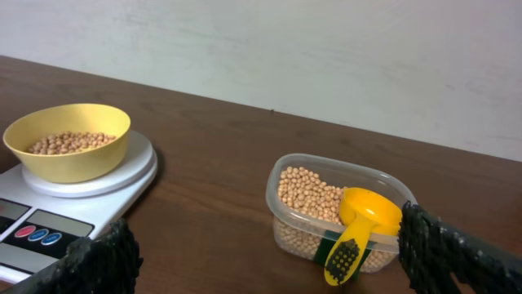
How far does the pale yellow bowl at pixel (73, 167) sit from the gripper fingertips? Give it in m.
About 0.250 m.
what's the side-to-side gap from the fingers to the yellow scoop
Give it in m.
0.117 m right.
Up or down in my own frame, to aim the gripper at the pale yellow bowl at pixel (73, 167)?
Down.
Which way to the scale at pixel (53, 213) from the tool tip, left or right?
Left.
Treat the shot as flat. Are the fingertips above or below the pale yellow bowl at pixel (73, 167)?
Below.
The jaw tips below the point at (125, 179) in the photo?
Yes.
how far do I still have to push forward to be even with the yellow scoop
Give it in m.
About 0.151 m.
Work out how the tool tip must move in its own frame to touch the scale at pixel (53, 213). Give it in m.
0.208 m left, then 0.101 m down, then 0.139 m forward.
